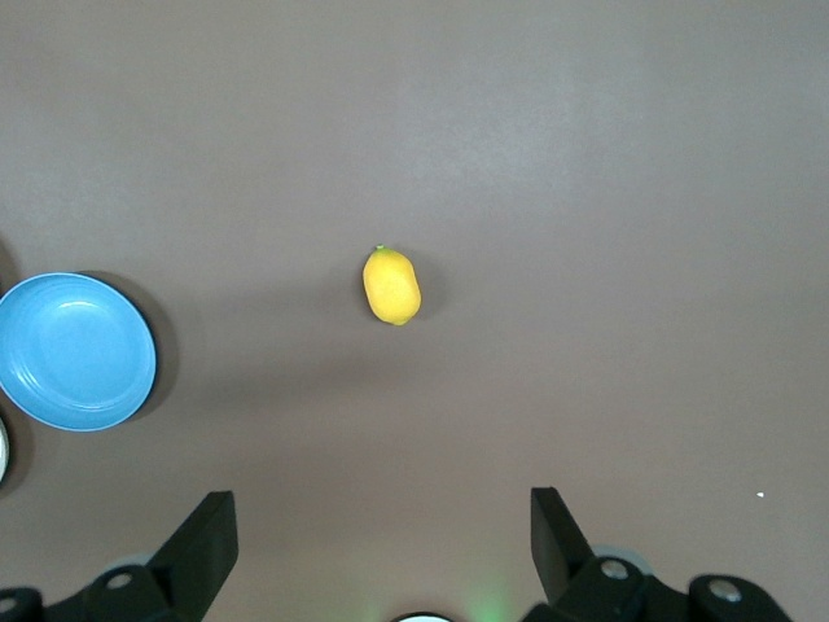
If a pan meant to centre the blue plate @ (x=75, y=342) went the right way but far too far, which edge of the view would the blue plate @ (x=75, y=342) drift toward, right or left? right
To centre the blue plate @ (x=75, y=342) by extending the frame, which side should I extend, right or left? left
